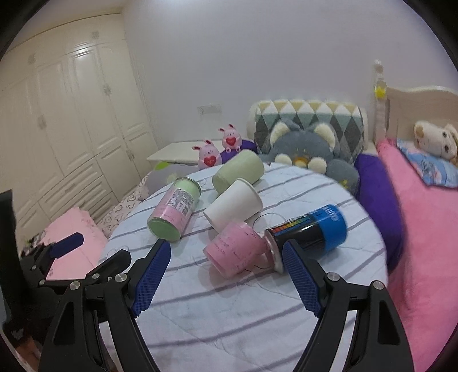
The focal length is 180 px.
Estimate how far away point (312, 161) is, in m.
0.755
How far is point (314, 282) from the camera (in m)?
0.073
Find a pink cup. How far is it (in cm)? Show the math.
Position in the image: (236, 252)
Edges: (219, 272), (262, 236)
Apparent size = sqrt((262 - 219)**2 + (272 - 236)**2) = 56 px
Real size ~ 7.2 cm
Depth = focal length * real size / apparent size = 180 * 7.2 / 56 = 23.1 cm
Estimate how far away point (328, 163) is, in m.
0.728
